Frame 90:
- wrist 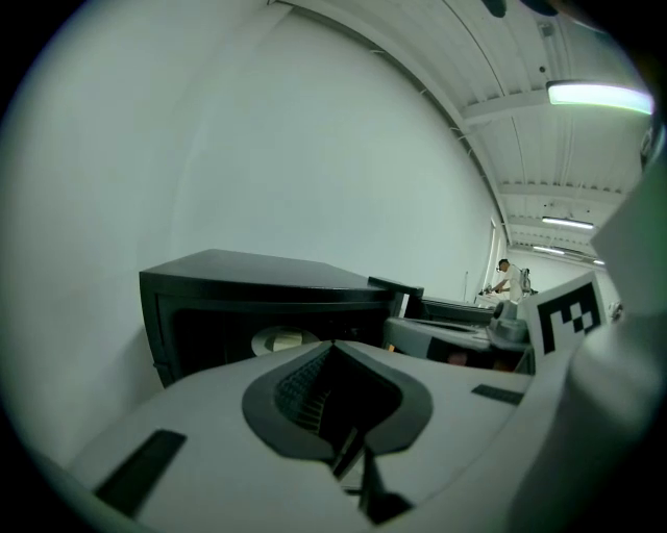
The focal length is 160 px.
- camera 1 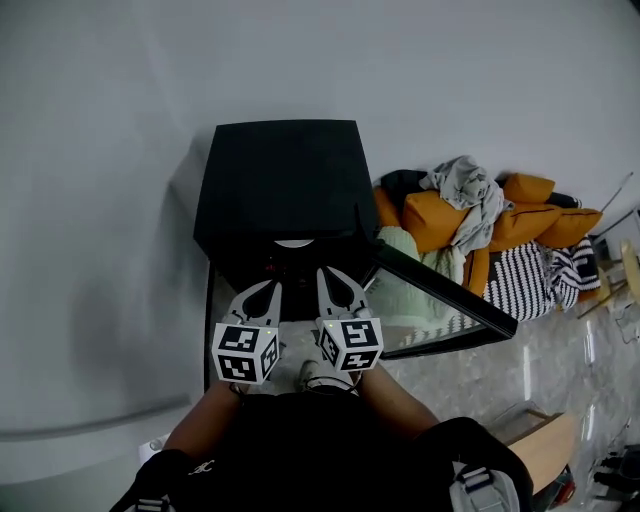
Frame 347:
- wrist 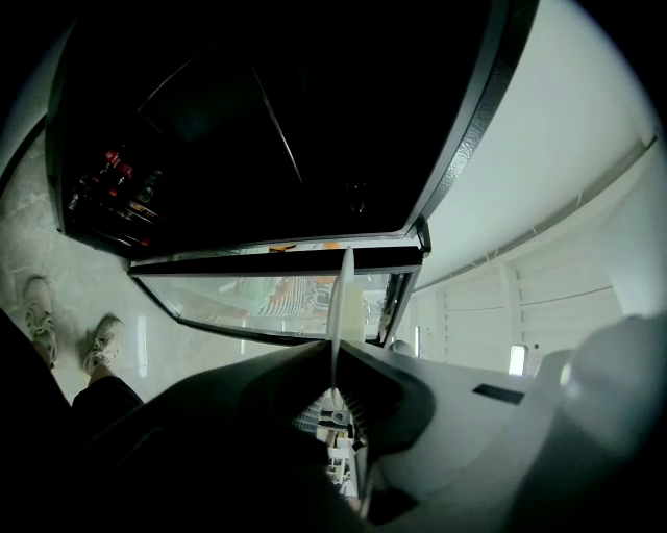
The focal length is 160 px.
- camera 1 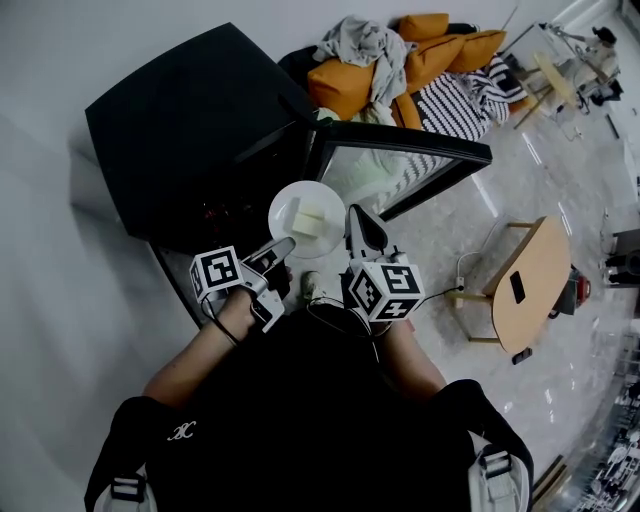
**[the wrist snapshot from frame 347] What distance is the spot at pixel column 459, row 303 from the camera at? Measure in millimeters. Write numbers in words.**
two thousand two hundred eighty-one millimetres

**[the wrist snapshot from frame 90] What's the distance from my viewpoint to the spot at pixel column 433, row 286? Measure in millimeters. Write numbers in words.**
one thousand two hundred thirty-six millimetres

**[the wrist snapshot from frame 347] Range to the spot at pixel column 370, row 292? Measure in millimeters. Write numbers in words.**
three hundred twenty-four millimetres

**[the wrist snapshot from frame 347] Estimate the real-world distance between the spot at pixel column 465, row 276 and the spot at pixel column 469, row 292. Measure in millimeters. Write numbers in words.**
three hundred forty-seven millimetres

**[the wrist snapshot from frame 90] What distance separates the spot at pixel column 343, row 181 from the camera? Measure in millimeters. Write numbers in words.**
six hundred ninety-eight millimetres

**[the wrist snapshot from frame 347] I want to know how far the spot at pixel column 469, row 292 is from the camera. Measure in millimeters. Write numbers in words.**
two thousand twenty-eight millimetres

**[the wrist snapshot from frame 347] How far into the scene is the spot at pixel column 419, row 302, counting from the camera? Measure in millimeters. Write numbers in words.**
three thousand eight hundred sixty-seven millimetres

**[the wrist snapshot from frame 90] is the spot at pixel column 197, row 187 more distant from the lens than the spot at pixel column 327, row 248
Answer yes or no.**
no

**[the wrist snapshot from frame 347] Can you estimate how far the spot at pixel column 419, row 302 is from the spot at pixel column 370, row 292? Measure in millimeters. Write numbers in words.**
four thousand three hundred eleven millimetres

